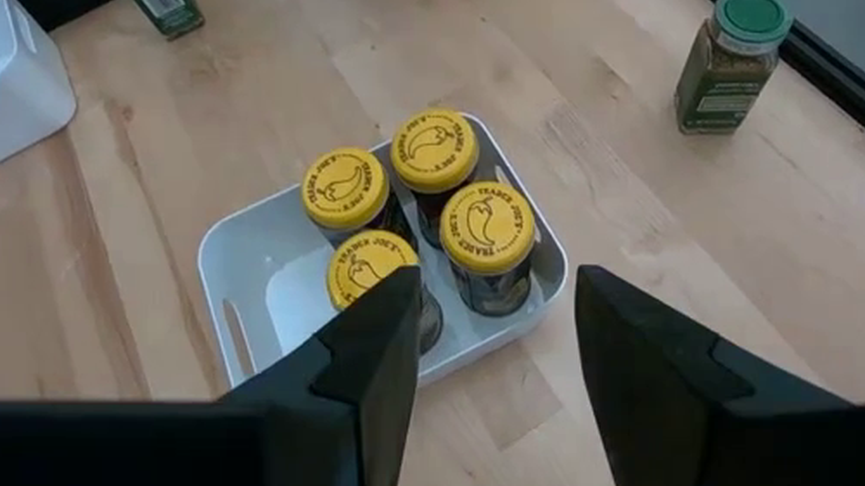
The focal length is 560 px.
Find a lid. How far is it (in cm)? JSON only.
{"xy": [488, 213], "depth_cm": 29.4}
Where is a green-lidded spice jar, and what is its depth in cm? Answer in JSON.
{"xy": [736, 49], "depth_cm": 33.8}
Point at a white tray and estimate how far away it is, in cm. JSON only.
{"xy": [265, 253], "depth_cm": 39.2}
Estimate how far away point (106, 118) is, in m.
0.504
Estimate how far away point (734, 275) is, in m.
0.374
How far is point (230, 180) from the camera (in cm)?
45.7
